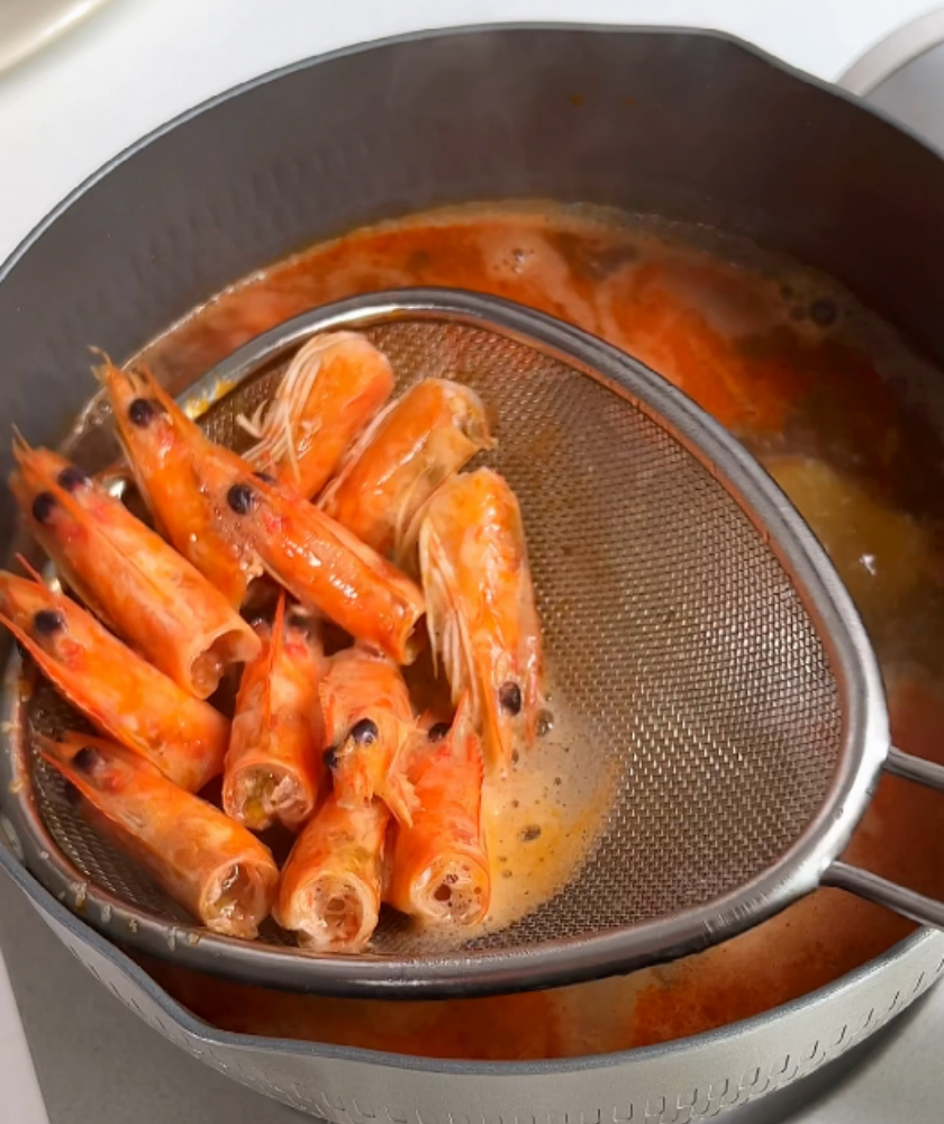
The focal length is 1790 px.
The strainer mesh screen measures 141 mm across.
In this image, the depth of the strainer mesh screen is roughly 363 mm.
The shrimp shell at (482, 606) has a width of 21 mm.
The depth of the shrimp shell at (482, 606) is 355 mm.
